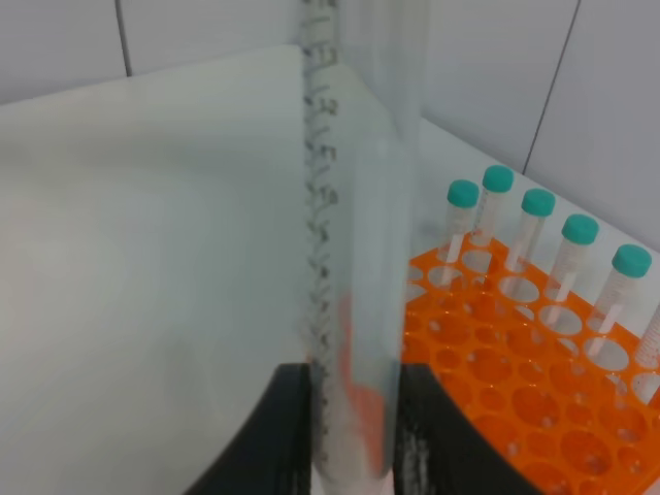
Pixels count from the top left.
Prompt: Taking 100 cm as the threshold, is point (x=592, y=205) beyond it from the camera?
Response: No

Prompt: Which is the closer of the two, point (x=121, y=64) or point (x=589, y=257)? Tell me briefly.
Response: Point (x=589, y=257) is nearer.

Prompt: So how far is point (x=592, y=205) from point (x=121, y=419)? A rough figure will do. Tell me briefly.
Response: I get 63 cm.

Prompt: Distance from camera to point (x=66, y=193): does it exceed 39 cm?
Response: Yes

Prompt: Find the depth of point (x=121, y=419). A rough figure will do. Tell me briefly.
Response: About 11 cm from the camera.

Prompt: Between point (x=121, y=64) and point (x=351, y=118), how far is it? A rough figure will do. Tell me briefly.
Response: About 76 cm, straight-line.

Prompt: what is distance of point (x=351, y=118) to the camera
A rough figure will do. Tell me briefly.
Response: About 9 cm from the camera.

